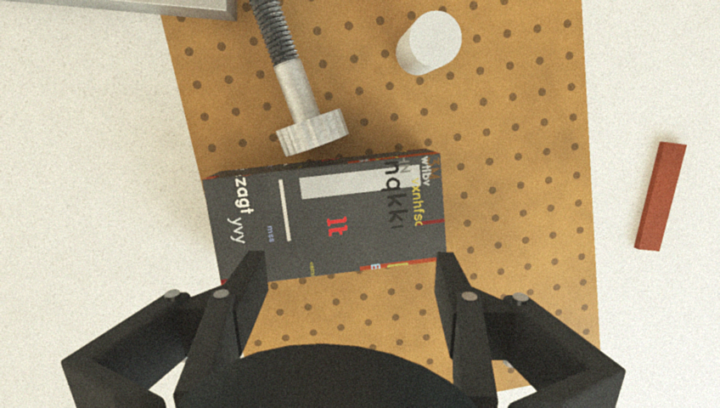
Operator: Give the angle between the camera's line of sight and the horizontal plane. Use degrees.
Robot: 78°
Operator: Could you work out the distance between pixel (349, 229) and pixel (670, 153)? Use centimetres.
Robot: 26.7 cm
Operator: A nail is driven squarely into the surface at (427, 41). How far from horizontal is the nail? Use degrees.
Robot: 90°
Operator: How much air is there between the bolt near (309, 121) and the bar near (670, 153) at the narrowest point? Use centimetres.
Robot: 25.3 cm
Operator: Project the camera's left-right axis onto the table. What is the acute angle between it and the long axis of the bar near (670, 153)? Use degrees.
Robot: 83°
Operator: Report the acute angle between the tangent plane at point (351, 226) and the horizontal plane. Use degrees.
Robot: 0°
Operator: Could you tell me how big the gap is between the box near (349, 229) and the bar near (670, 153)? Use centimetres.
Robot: 17.4 cm
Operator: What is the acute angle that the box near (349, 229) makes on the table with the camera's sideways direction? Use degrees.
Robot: 6°
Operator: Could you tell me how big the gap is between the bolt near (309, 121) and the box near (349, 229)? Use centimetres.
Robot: 0.8 cm
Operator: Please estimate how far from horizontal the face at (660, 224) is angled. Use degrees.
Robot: 0°
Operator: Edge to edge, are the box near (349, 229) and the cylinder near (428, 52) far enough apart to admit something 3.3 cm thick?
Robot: yes
